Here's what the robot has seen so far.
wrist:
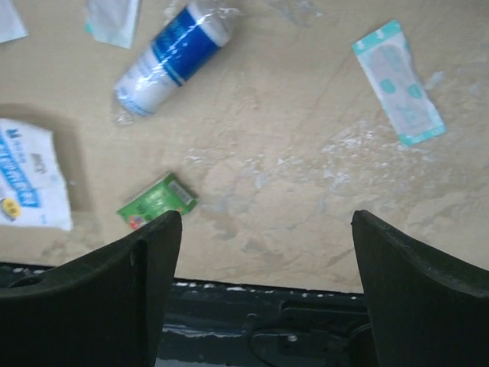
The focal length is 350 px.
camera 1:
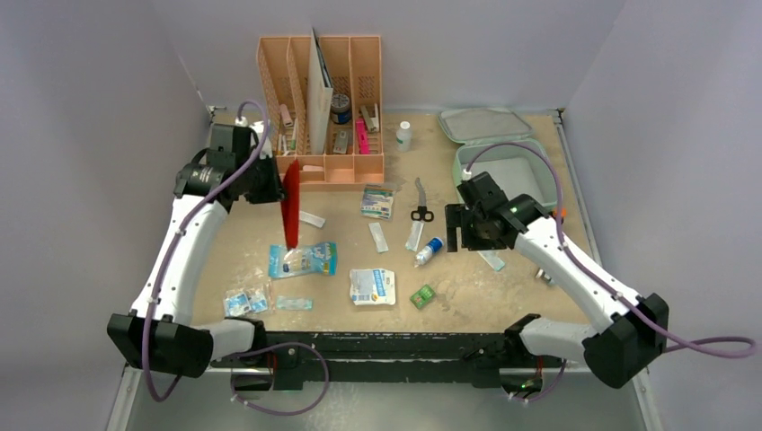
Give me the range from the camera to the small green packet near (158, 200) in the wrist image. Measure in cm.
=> approximately 27.5 cm
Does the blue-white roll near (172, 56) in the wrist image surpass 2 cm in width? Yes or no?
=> yes
